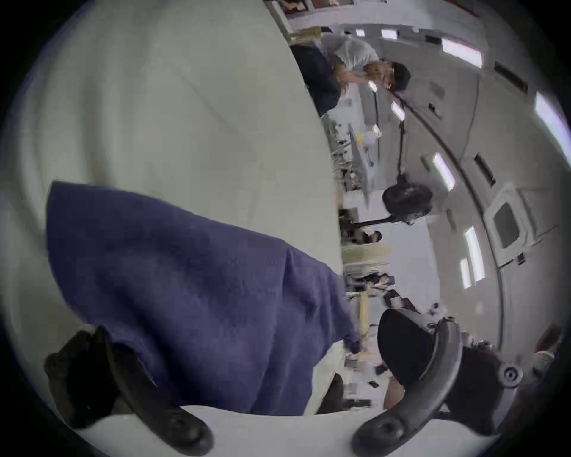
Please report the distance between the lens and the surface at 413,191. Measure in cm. Somewhere near 78.7 cm.
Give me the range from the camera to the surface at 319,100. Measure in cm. 80.8 cm from the camera.
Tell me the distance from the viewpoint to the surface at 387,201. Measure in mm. It's about 858 mm away.
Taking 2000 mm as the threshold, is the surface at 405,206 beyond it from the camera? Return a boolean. false
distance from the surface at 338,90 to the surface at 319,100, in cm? Around 14.0 cm, point to point.
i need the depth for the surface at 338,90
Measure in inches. Roughly 29.8 in from the viewpoint.
